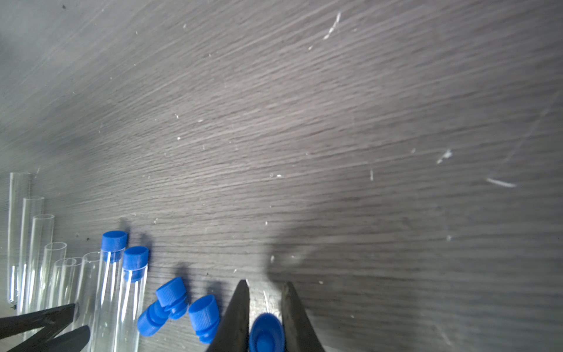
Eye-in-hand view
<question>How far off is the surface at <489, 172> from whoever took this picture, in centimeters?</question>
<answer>The surface at <489, 172> sits about 7.1 cm away.</answer>
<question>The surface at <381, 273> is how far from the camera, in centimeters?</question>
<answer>I'd estimate 8.5 cm.</answer>
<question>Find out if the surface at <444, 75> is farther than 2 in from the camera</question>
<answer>Yes</answer>
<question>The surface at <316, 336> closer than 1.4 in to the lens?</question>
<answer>No</answer>
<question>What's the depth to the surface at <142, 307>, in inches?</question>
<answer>6.1 in or so.</answer>
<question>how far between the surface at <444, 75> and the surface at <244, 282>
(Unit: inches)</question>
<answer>Just about 4.6 in.</answer>
